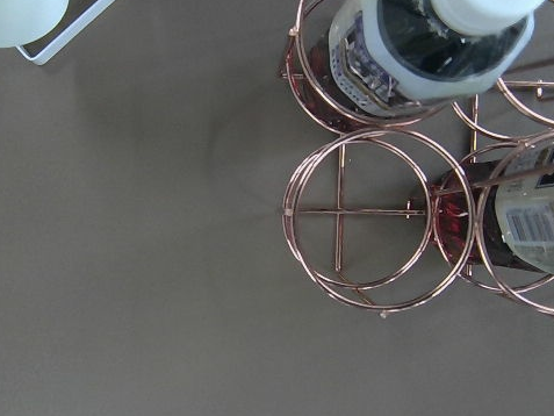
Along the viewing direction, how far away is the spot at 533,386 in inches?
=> 15.1
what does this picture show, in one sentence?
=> it shows a shiny copper-toned wire rack holding a couple of labelled bottles on a grey surface.
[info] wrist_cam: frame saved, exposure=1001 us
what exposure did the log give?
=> 1001 us
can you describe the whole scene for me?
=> a copper-coloured wire rack with round holders sits on a plain grey surface, seen from above. two bottles with pale labels are in it, and the holder nearest the middle of the photo is empty. part of a white rounded object and a thin white frame show in the top left corner.
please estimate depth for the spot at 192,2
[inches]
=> 14.2
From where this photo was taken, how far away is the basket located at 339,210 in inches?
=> 14.5
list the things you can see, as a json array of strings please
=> ["copper-coloured wire rack", "bottle with a white top", "bottle with a barcode on its label", "white rounded object", "thin white frame", "grey surface"]
